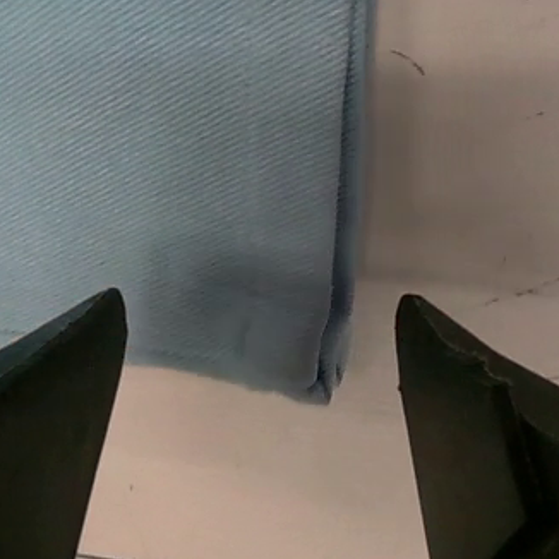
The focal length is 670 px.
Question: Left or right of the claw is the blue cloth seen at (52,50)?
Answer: Pretty sure it's left.

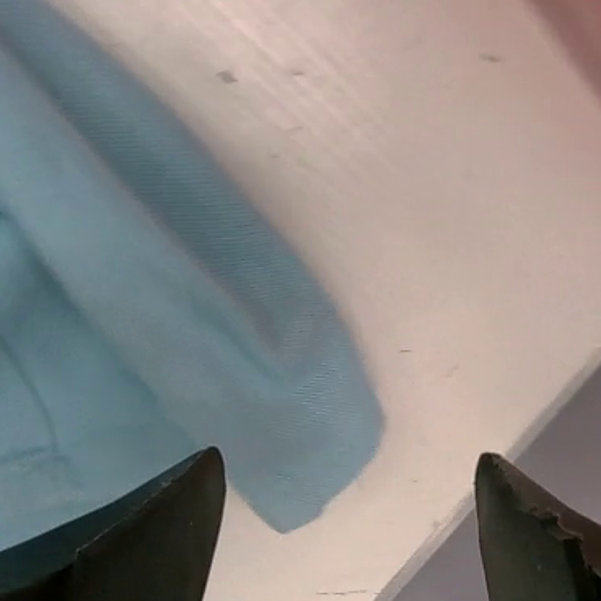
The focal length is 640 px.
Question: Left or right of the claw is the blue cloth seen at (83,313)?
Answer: Pretty sure it's left.

